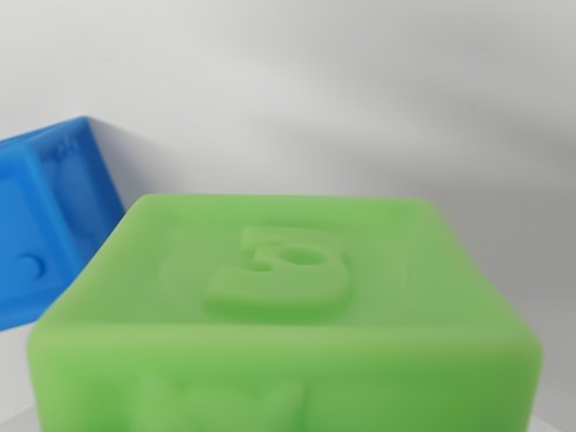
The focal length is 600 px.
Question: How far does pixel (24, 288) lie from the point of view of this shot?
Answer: 19.0 centimeters or so.

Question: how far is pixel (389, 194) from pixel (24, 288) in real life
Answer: Around 13.2 centimeters.

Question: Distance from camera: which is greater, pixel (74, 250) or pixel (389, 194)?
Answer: That's pixel (389, 194).

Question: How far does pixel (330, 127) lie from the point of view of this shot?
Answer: Approximately 22.3 centimeters.

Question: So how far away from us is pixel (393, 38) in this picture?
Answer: 21.4 centimeters from the camera.

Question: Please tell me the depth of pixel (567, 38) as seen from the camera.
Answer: 21.4 centimeters, roughly.

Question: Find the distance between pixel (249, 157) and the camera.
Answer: The camera is 22.7 centimeters from pixel (249, 157).

